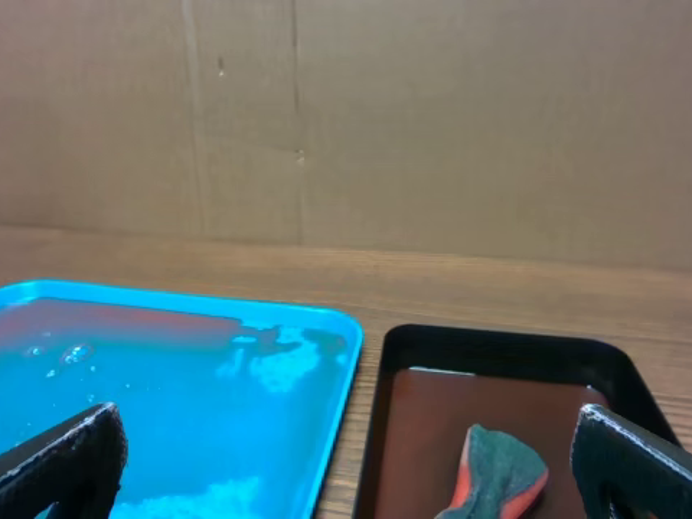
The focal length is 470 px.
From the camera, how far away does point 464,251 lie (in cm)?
62.9

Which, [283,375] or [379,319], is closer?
[283,375]

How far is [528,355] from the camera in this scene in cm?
38.2

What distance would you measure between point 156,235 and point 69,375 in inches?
13.37

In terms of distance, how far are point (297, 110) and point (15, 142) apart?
1.447ft

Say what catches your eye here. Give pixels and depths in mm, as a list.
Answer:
- tray [178,293]: 504 mm

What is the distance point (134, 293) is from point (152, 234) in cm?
21.9

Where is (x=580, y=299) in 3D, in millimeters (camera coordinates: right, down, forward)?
(263, 44, 522)

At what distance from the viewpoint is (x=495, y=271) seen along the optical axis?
58.5cm

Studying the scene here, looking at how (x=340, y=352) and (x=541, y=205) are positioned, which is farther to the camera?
(x=541, y=205)

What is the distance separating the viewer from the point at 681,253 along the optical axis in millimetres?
580

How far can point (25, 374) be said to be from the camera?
15.71 inches

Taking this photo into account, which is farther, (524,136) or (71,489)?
(524,136)

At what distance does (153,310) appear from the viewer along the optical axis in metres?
0.50

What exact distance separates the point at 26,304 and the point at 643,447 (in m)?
0.59

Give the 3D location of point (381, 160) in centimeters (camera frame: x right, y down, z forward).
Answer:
(4.6, -12.7, 60.2)

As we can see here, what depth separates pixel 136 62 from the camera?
23.94 inches

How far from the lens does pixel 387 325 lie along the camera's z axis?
473 millimetres
